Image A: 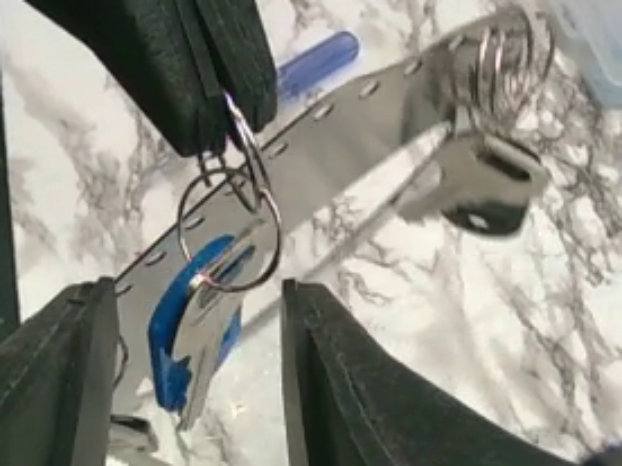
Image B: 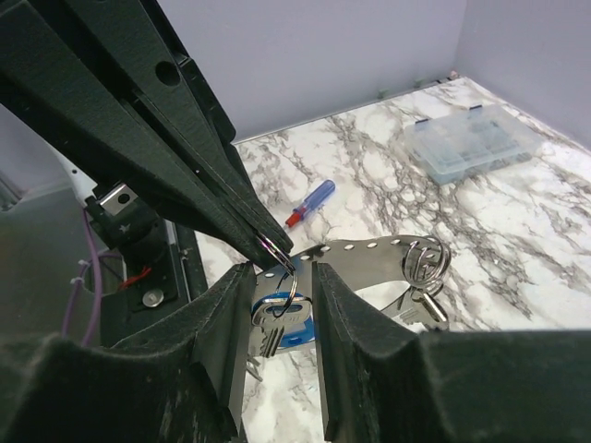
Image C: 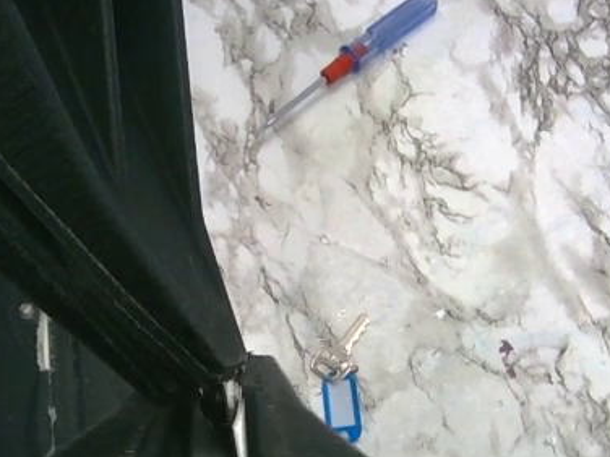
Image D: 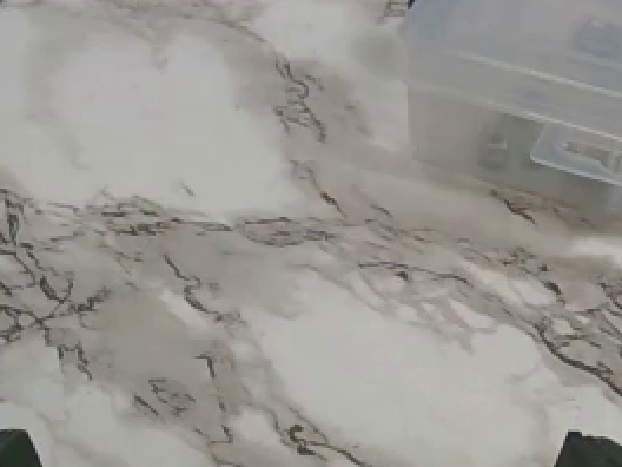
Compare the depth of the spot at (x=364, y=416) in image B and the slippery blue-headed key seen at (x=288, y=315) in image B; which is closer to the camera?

Of the two, the spot at (x=364, y=416) in image B and the slippery blue-headed key seen at (x=288, y=315) in image B, the one nearest the camera is the spot at (x=364, y=416) in image B.

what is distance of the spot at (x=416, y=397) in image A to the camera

The camera sees the spot at (x=416, y=397) in image A at a depth of 0.095 m.

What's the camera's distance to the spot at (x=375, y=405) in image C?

The distance between the camera and the spot at (x=375, y=405) in image C comes out to 0.402 m.

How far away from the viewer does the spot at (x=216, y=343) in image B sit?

From the lens, the spot at (x=216, y=343) in image B is about 0.079 m away.

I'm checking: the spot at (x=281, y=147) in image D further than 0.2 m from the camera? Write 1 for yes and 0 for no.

1

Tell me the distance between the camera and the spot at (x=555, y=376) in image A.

Along the camera's viewing axis, the spot at (x=555, y=376) in image A is 0.532 m out.

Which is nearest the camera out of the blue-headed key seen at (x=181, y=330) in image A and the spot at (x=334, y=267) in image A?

Of the blue-headed key seen at (x=181, y=330) in image A and the spot at (x=334, y=267) in image A, nearest the camera position is the blue-headed key seen at (x=181, y=330) in image A.

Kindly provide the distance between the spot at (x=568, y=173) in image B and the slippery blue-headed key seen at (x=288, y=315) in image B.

Going straight from the spot at (x=568, y=173) in image B to the slippery blue-headed key seen at (x=288, y=315) in image B covers 0.670 m.

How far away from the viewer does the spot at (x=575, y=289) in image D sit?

Relative to the camera, the spot at (x=575, y=289) in image D sits at a depth of 0.246 m.

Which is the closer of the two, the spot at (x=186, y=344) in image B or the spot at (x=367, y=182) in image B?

Between the spot at (x=186, y=344) in image B and the spot at (x=367, y=182) in image B, the one closer to the camera is the spot at (x=186, y=344) in image B.

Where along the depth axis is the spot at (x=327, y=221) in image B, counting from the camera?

The distance between the lens and the spot at (x=327, y=221) in image B is 0.599 m.

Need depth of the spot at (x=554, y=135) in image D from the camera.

Relative to the camera, the spot at (x=554, y=135) in image D sits at a depth of 0.249 m.

